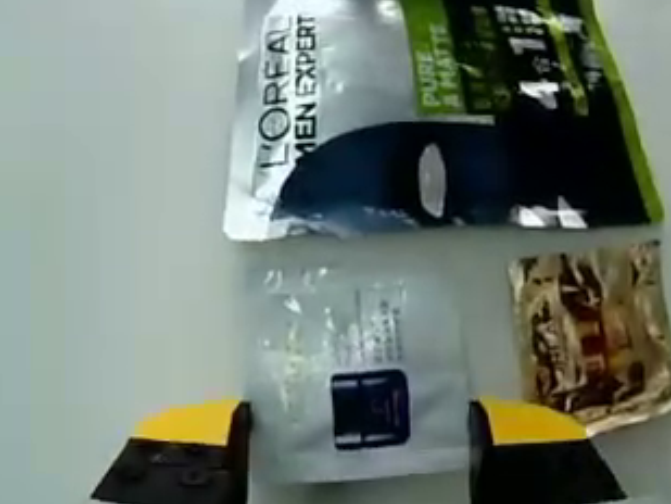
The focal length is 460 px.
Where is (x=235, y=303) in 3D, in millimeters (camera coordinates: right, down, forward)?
(-31, 16, 140)

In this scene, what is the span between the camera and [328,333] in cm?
13.8

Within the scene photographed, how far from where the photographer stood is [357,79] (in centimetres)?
15.5

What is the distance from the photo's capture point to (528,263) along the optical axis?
0.465 feet

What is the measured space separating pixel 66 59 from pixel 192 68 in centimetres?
6.6

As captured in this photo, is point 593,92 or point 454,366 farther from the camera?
point 593,92

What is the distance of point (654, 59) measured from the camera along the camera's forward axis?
165 mm

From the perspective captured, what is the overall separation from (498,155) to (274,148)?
0.077 meters

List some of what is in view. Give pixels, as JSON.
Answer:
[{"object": "clear sachet", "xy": [357, 374]}]

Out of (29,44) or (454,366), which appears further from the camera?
(29,44)

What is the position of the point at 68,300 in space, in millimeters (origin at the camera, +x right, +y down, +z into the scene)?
(-93, 19, 140)

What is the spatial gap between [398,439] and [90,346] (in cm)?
10.3

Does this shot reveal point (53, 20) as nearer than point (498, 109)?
No

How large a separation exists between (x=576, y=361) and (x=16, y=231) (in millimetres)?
206

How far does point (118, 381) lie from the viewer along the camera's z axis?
134mm

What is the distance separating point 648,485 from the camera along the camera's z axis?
0.121 metres

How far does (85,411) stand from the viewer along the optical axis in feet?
0.431

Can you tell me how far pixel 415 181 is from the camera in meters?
0.146
